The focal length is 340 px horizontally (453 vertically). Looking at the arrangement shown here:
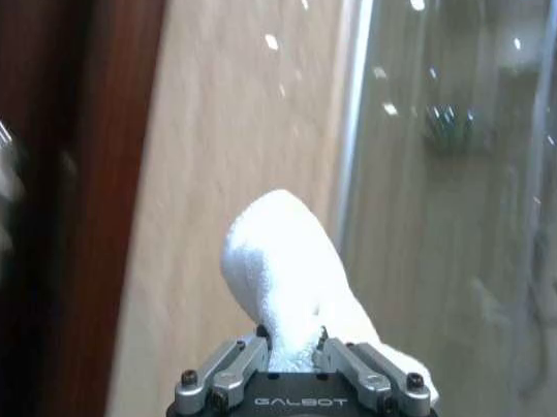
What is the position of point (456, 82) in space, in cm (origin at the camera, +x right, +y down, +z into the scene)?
(37.8, -20.1, 72.5)

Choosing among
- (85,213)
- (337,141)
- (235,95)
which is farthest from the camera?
(337,141)

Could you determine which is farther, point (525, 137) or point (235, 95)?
point (525, 137)

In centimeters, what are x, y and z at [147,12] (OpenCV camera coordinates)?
(-16.1, -18.0, 41.8)

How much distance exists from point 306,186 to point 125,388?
0.44m

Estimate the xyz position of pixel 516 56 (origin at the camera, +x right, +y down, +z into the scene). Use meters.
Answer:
(0.460, -0.220, 0.662)

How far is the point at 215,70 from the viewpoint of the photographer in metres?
0.52

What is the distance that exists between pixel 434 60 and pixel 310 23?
292 mm

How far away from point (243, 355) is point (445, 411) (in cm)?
65.1

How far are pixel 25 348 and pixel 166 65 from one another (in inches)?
13.04

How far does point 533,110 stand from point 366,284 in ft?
1.31

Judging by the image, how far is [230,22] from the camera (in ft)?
1.76

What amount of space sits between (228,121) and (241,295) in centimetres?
36.9

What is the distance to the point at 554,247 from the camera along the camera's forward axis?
22.82 inches

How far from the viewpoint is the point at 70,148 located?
16.14 inches

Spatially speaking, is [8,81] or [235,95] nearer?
[8,81]

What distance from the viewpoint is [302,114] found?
0.69 metres

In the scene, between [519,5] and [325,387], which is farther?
[519,5]

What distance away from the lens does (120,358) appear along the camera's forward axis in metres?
0.43

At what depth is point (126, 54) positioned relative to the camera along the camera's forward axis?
15.96 inches

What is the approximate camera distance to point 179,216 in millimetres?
488

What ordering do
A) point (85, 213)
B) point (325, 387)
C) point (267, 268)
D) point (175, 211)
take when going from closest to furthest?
point (325, 387)
point (267, 268)
point (85, 213)
point (175, 211)

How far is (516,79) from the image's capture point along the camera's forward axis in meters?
0.66
